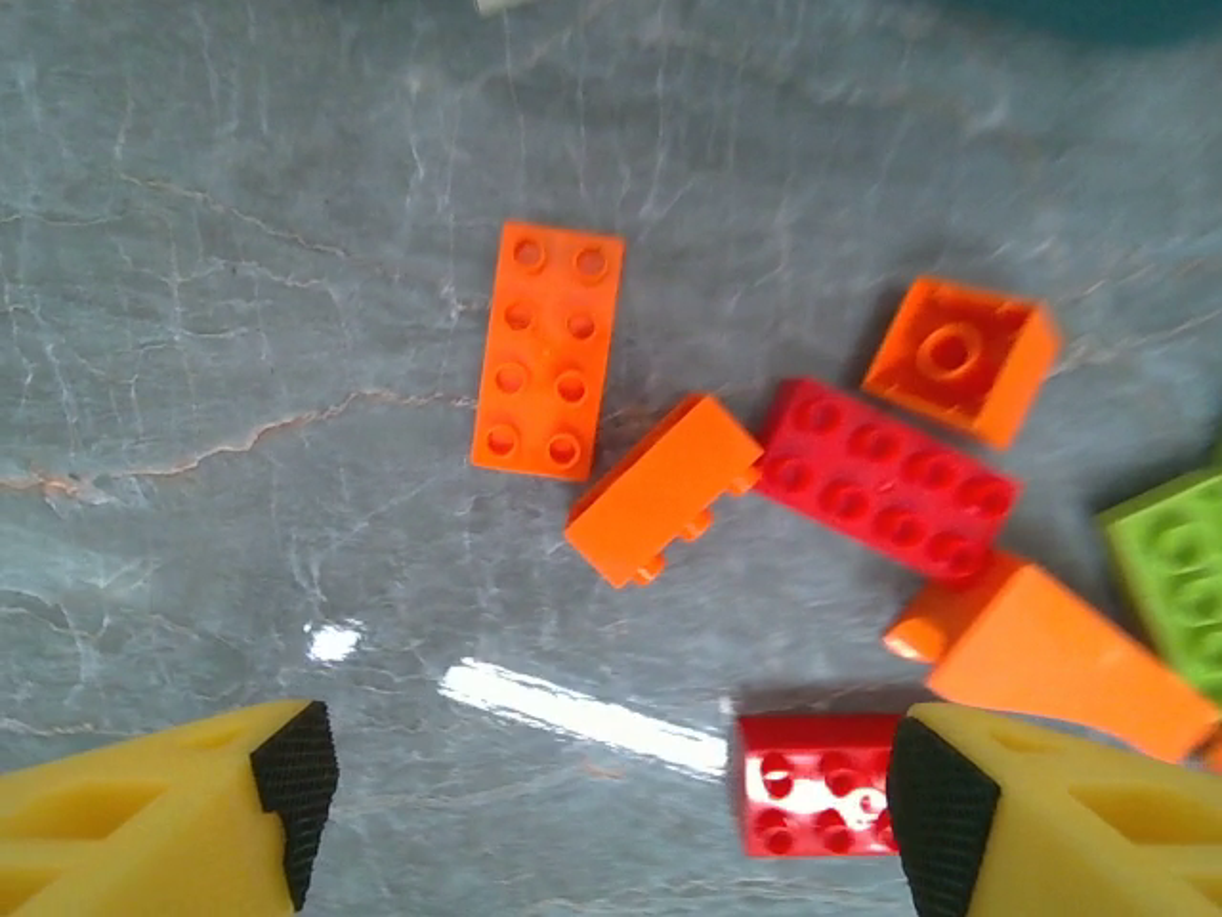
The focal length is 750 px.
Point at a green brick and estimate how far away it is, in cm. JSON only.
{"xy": [1165, 535], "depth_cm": 19.8}
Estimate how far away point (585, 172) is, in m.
0.198
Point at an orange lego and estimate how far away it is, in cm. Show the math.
Position in the image: (558, 276)
Edges: (527, 472), (564, 231)
Apparent size = √((564 − 527)² + (472 − 231)²) = 244 px
Actual size ≈ 6.2 cm
Distance from the camera = focal length × actual size / apparent size = 750 × 6.2 / 244 = 19.1 cm
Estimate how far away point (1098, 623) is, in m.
0.181
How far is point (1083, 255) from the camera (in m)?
0.202
